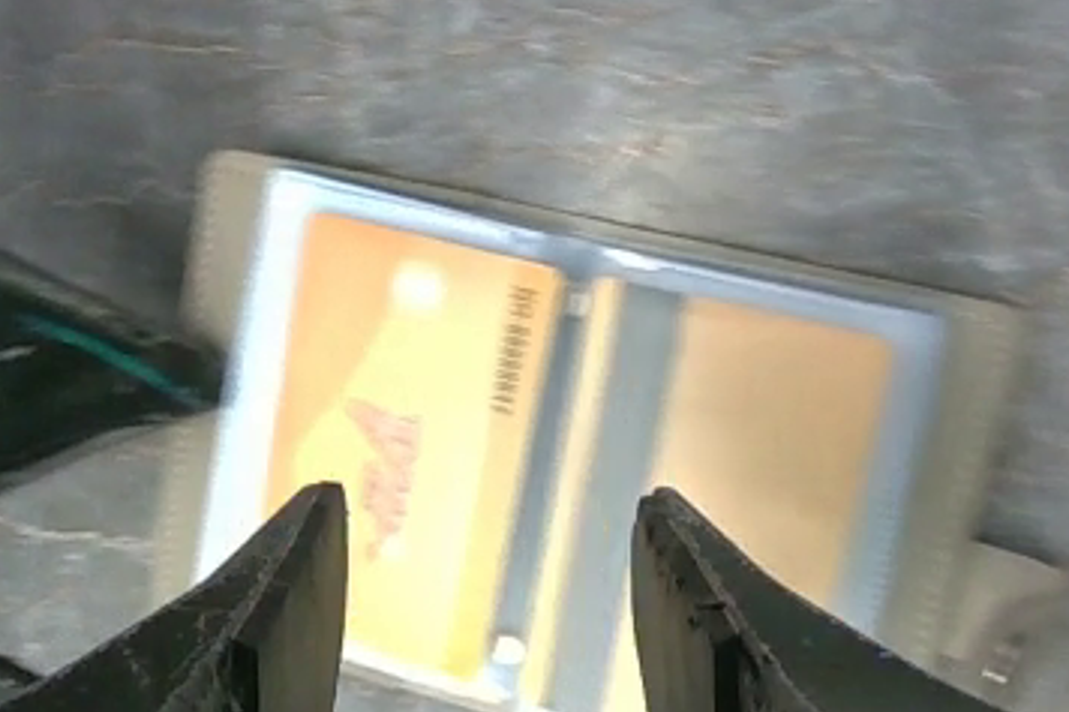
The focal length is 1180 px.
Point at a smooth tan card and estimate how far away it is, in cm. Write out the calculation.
Position in the image: (418, 337)
Edge pixels: (354, 641), (438, 241)
Apparent size = sqrt((438 - 354)^2 + (641 - 241)^2) = 409 px
Physical size: about 8.4 cm
Distance from the camera = focal length * physical size / apparent size = 1180 * 8.4 / 409 = 24.2 cm
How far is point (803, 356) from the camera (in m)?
0.21
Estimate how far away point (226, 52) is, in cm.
25.3
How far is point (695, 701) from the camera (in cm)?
9.8
